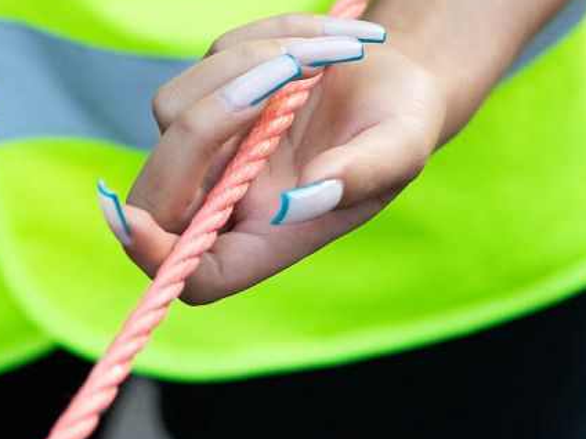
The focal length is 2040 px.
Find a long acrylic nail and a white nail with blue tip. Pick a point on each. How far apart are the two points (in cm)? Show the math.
Long acrylic nail: pixel (260, 82), depth ≈ 57.9 cm
White nail with blue tip: pixel (325, 50), depth ≈ 58.9 cm
Offset across the image ≈ 2.1 cm
Depth offset = 58.9 − 57.9 = 1.0 cm
Distance = √(offset across the image² + depth offset²) = √(2.1² + 1.0²) = 2.3 cm
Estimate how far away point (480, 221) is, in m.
0.735
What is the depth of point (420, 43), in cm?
66.0
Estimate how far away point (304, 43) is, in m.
0.589
